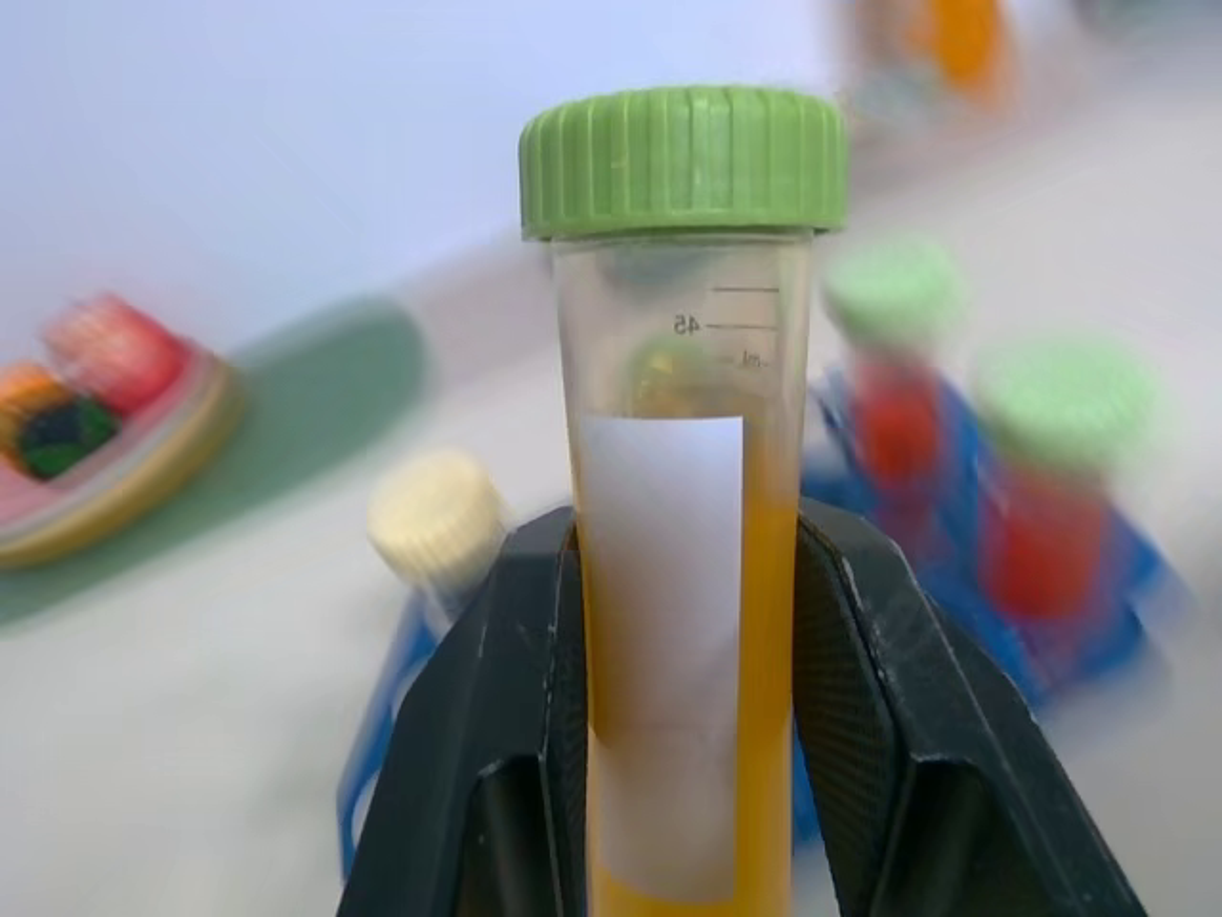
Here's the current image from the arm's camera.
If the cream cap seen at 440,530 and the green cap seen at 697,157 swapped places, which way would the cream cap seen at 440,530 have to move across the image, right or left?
right

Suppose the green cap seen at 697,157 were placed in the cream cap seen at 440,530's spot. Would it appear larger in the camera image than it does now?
no

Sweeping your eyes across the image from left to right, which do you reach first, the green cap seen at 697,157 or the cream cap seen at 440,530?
the cream cap

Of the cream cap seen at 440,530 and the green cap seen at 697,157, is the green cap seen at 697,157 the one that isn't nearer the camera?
no

